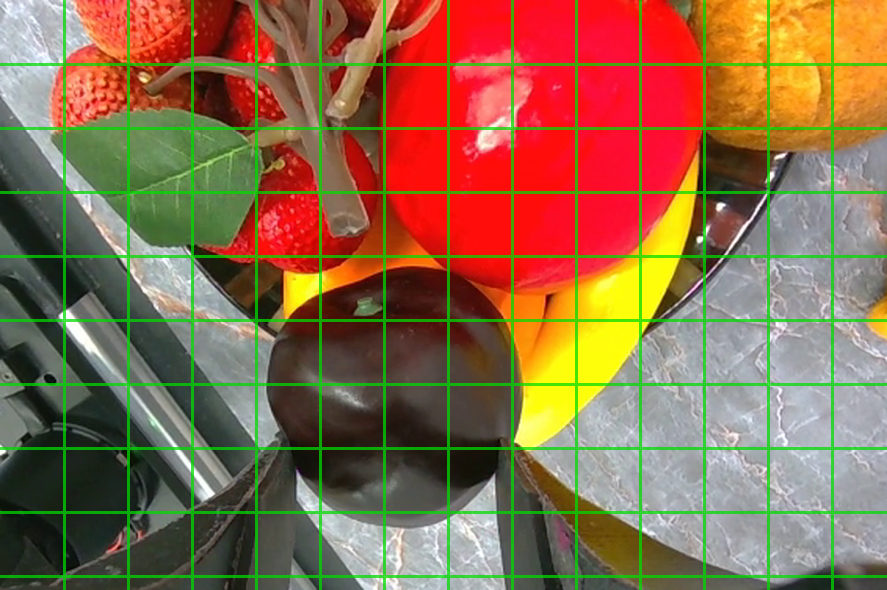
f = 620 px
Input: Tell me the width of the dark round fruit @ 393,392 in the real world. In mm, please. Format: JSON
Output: {"value_mm": 58}
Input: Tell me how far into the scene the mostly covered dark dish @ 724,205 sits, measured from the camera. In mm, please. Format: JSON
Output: {"value_mm": 202}
